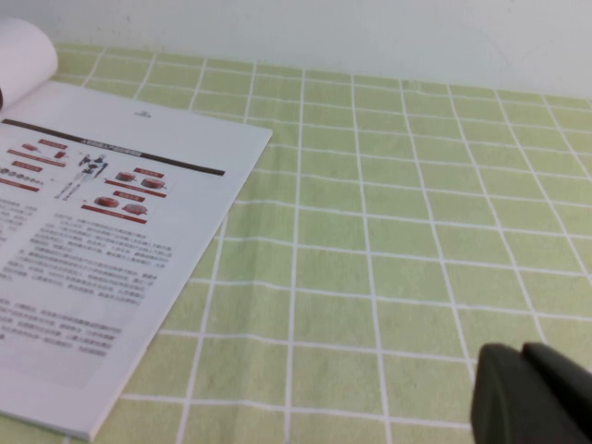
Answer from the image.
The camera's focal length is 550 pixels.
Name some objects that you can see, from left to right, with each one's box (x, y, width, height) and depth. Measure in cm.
white paper roll: [0, 18, 57, 91]; 45.3 cm
white printed paper: [0, 81, 271, 358]; 37.2 cm

